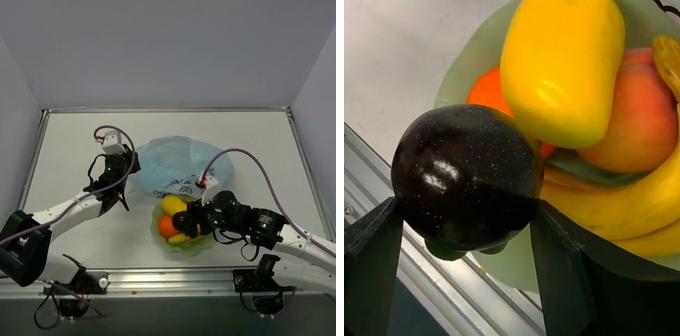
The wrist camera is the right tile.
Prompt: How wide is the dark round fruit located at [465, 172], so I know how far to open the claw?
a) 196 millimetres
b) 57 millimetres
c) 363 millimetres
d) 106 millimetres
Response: b)

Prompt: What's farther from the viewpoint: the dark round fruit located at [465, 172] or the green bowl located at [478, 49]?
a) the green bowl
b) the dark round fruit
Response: a)

